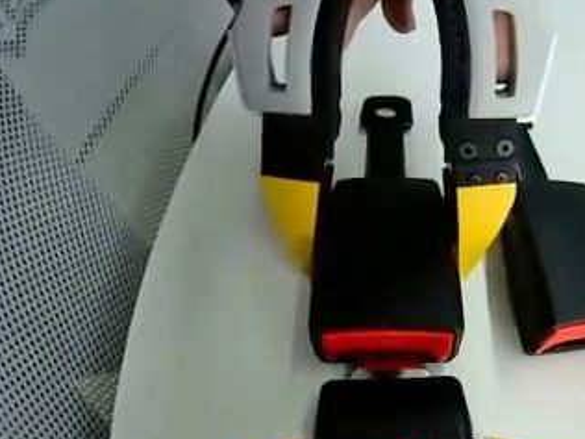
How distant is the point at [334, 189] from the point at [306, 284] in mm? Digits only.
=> 42
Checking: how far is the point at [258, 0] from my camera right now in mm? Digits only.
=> 106
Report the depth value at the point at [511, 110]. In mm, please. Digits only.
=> 107
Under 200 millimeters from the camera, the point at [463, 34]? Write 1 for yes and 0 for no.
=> 1
